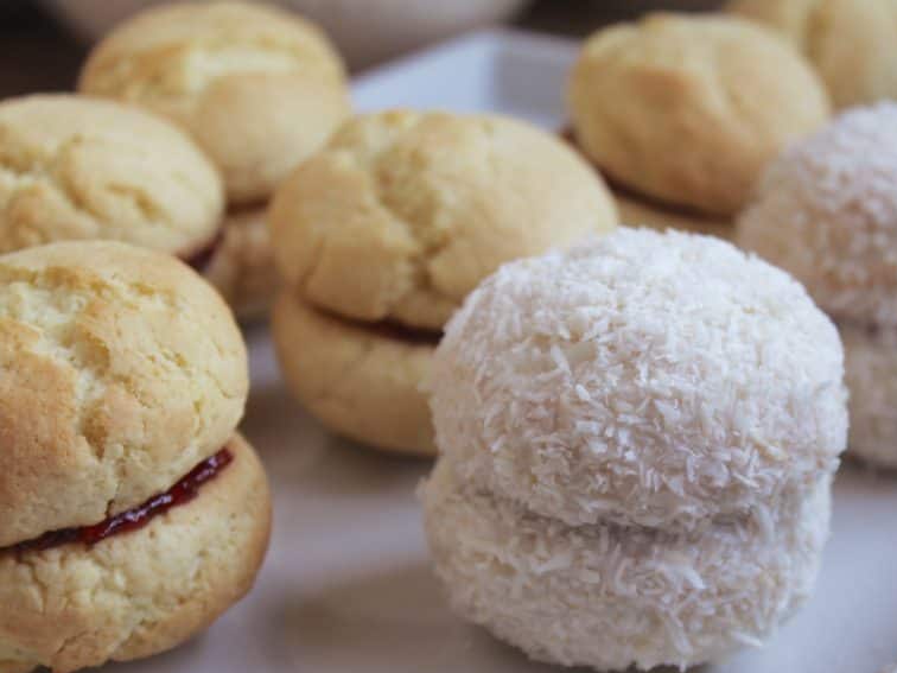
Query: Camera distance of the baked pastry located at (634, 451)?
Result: That's 259 mm.
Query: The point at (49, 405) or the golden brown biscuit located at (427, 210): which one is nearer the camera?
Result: The point at (49, 405) is closest.
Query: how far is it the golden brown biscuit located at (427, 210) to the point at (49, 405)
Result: About 72 mm, straight-line.
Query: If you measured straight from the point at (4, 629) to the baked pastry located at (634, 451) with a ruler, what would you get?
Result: Approximately 77 mm.
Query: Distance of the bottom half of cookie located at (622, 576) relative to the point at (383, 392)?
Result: I get 61 mm.
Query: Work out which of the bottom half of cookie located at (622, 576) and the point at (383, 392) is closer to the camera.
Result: The bottom half of cookie located at (622, 576), I think.
